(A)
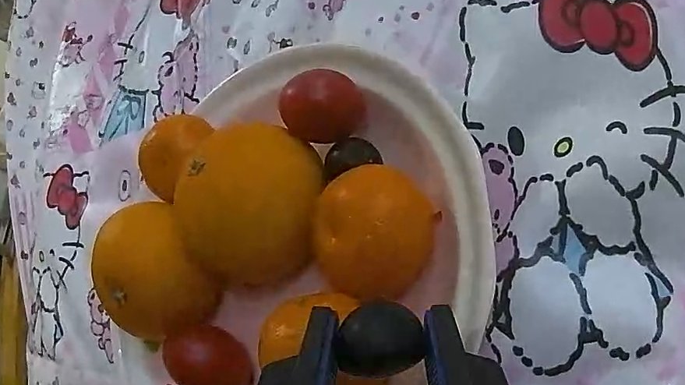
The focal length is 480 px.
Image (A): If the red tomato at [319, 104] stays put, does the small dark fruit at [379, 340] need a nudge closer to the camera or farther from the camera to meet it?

farther

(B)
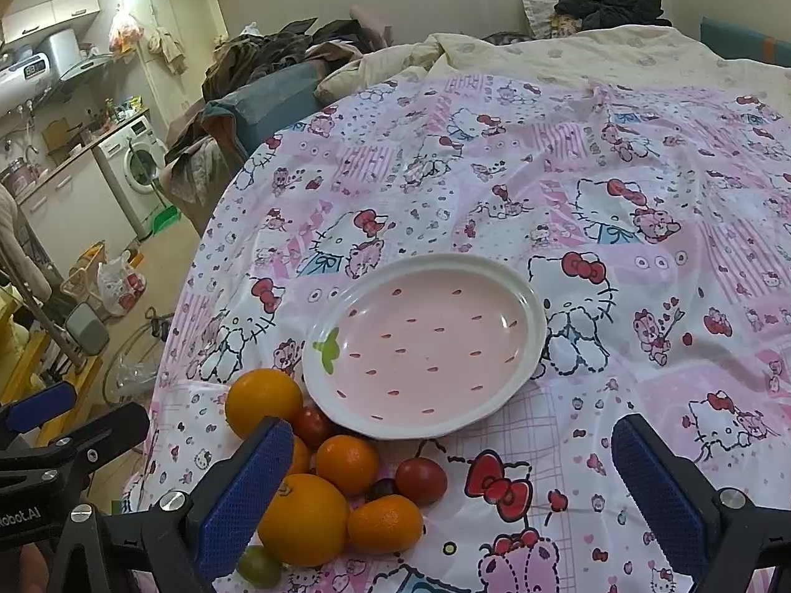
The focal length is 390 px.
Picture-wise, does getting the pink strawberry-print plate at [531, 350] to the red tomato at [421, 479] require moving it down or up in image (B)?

down

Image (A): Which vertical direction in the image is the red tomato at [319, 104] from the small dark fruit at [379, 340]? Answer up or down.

up

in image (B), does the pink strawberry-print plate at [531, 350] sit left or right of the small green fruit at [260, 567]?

right

